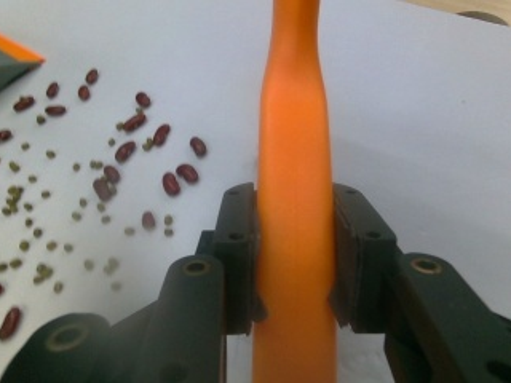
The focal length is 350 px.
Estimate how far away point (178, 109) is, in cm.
23.9
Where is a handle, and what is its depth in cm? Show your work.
Position in the image: (293, 198)
Endpoints: (257, 191), (332, 191)
Size in pixels = 332 - 257 = 75 px
Physical size ~ 2.0 cm
Depth = focal length * physical size / size in pixels = 350 * 2.0 / 75 = 9.3 cm
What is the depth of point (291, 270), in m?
0.086
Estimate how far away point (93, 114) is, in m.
0.249
